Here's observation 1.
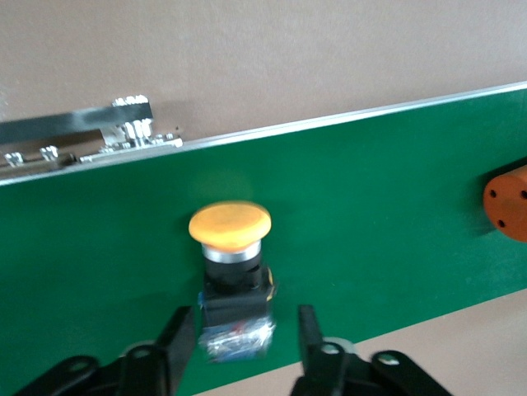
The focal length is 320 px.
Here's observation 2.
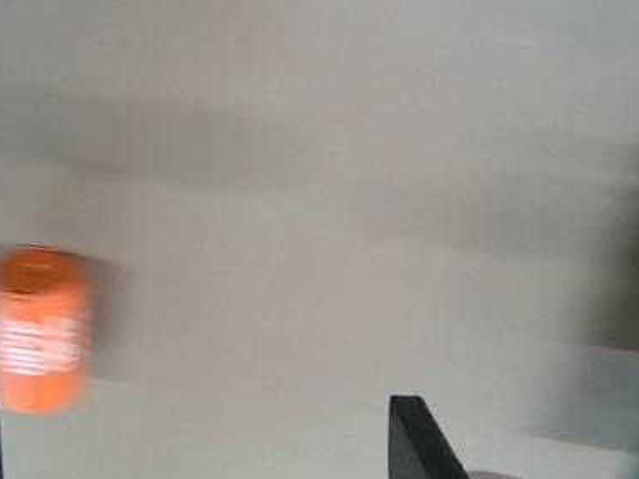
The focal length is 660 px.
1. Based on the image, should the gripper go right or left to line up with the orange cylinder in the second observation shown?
left
